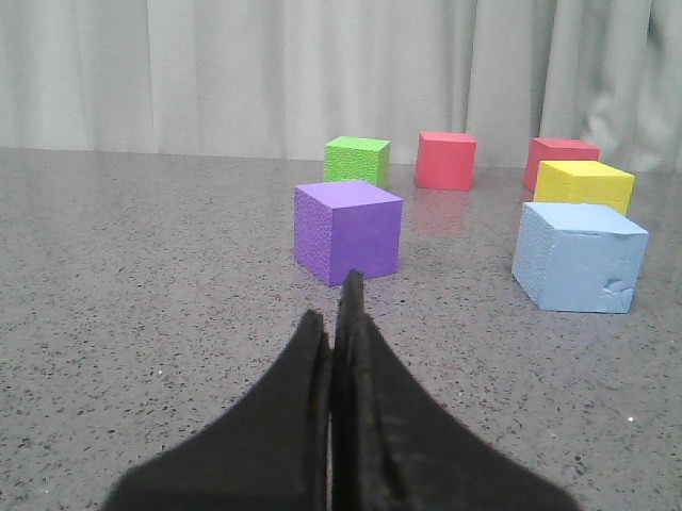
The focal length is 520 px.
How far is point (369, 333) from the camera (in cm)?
10.1
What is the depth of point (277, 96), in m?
0.73
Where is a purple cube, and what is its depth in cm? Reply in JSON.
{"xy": [346, 220], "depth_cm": 36.0}
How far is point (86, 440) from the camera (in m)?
0.22
